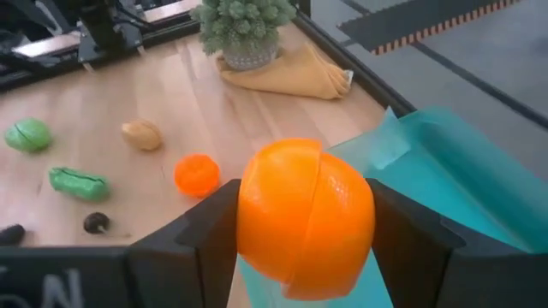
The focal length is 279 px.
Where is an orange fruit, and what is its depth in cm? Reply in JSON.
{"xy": [305, 217], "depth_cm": 8.3}
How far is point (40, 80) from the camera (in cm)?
54.2
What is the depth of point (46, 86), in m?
0.531
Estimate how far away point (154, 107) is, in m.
0.453
